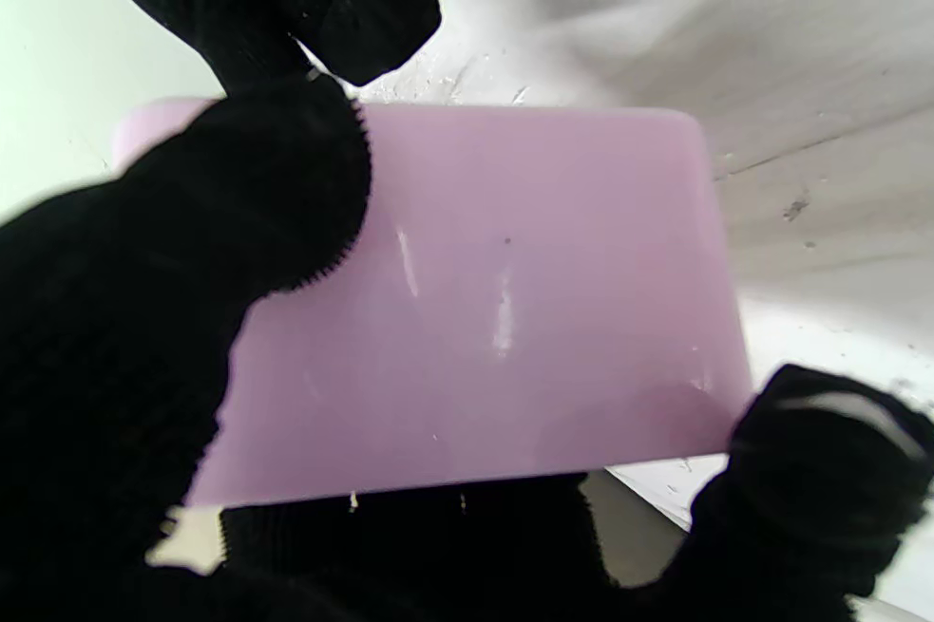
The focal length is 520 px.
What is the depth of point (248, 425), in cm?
9.3
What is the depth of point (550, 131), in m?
0.106
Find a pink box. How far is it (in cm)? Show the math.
Pixel: (499, 313)
Opposite edges: (434, 106), (473, 482)
Apparent size = sqrt((473 - 434)^2 + (482 - 106)^2) = 378 px
Physical size ≈ 7.5 cm
Depth = focal length * physical size / apparent size = 520 * 7.5 / 378 = 10.3 cm
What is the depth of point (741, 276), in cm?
19.5
